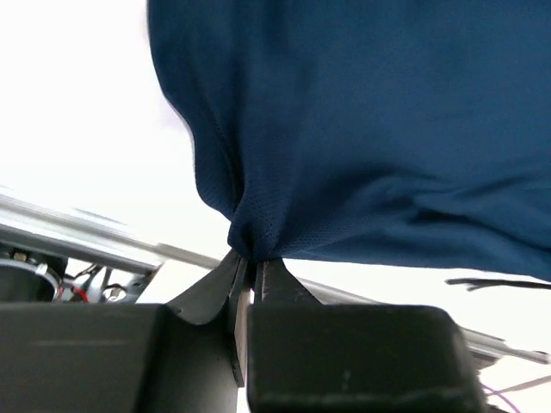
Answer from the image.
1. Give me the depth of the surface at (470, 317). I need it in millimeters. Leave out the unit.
445
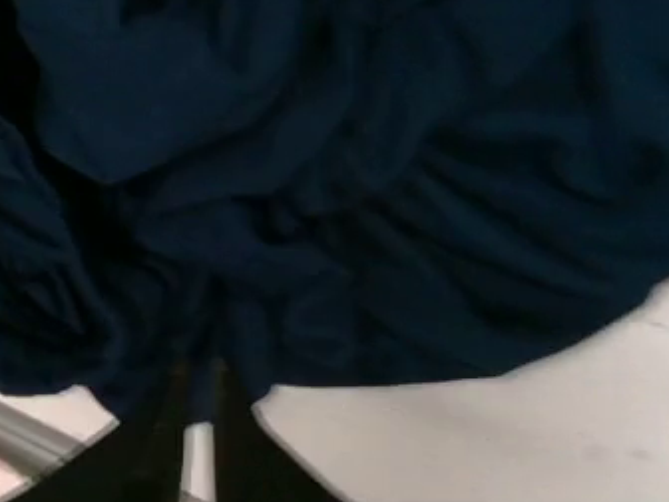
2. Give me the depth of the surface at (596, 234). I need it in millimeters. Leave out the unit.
285
